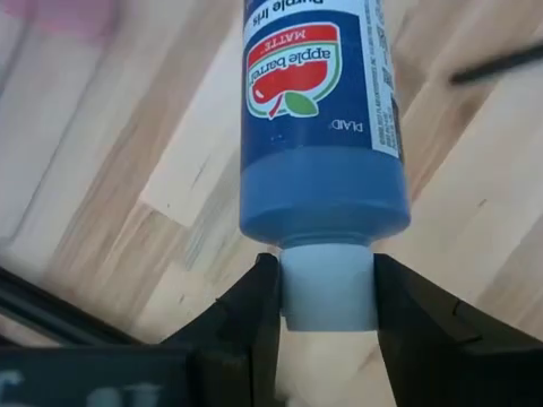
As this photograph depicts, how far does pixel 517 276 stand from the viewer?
0.267 meters

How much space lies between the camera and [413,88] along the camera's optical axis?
9.72 inches

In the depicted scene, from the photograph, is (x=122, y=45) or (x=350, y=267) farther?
(x=122, y=45)

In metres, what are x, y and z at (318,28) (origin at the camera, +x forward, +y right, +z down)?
(0.095, 0.012, -0.046)

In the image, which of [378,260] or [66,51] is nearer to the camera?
[378,260]

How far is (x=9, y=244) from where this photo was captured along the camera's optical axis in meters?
0.285

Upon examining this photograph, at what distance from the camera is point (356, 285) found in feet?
0.292

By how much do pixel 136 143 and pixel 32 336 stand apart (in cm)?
16.8

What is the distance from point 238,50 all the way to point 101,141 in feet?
0.380

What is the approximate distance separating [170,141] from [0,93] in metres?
0.119

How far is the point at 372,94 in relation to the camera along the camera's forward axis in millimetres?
92

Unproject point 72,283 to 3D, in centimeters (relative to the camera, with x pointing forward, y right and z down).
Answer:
(28.9, -15.1, 6.1)

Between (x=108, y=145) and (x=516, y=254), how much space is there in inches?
12.28

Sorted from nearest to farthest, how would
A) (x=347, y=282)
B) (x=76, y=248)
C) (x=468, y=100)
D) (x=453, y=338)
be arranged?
1. (x=453, y=338)
2. (x=347, y=282)
3. (x=468, y=100)
4. (x=76, y=248)

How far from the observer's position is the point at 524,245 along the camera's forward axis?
0.263 metres

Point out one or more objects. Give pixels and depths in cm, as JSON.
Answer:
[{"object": "white cap", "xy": [326, 287], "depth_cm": 8.8}, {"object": "blue paint bottle", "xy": [317, 124], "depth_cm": 8.6}]

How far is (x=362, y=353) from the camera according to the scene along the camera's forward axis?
0.941 feet

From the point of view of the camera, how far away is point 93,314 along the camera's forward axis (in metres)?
0.293
